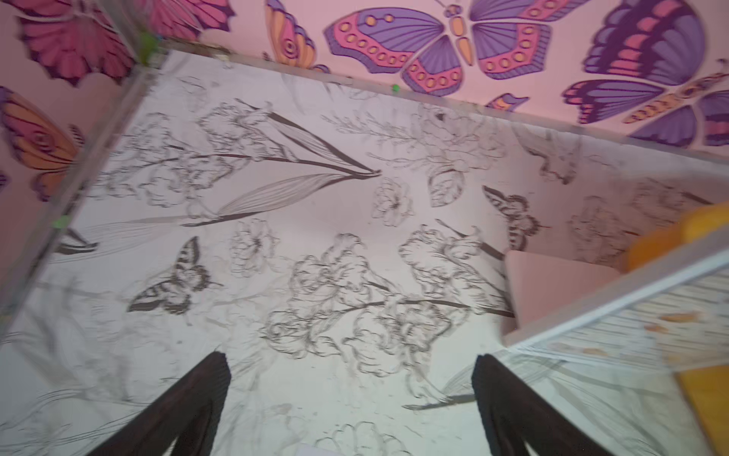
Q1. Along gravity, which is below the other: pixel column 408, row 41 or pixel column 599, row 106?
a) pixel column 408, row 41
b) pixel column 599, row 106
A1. b

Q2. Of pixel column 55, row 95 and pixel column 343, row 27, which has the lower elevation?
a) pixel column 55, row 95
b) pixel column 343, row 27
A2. a

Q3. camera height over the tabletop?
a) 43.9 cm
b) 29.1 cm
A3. b

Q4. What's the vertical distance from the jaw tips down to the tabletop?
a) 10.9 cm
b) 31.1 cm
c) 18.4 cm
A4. c

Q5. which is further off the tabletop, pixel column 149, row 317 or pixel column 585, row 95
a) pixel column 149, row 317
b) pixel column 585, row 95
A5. b

